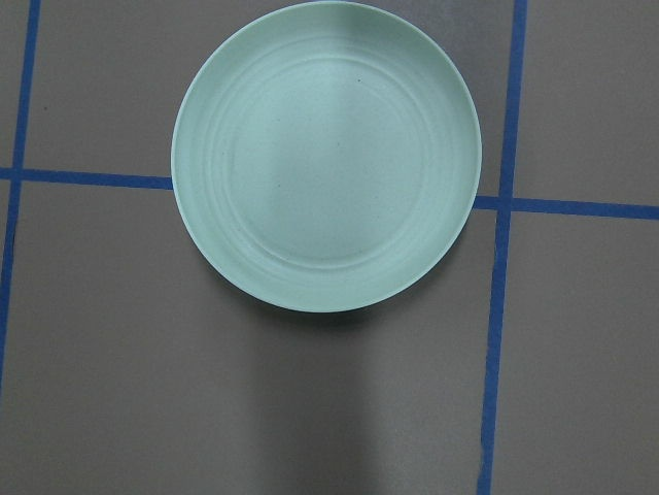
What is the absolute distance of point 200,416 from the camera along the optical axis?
0.391 metres

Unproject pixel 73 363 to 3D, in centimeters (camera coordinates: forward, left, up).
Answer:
(40.6, 21.9, -10.1)

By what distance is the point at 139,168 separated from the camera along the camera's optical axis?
0.403 m

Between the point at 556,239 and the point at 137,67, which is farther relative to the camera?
the point at 137,67

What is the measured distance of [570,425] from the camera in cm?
35.7

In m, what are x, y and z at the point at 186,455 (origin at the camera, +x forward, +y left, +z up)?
(0.392, 0.118, -0.173)

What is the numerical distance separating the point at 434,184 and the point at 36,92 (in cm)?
35.2

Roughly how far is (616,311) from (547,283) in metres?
0.054

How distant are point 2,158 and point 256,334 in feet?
0.905

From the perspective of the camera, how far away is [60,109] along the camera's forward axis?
0.412m

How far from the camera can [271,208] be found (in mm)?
382

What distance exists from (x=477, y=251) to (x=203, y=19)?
0.296 metres

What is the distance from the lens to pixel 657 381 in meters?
0.350

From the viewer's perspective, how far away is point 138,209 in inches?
15.83

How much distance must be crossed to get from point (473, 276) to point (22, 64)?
428mm

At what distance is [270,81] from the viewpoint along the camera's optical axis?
1.248 ft

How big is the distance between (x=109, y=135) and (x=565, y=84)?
0.373 m

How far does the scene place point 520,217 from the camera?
0.365m

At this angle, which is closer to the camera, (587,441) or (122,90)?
(587,441)

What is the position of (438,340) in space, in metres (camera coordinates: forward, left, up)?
(0.370, -0.084, -0.074)
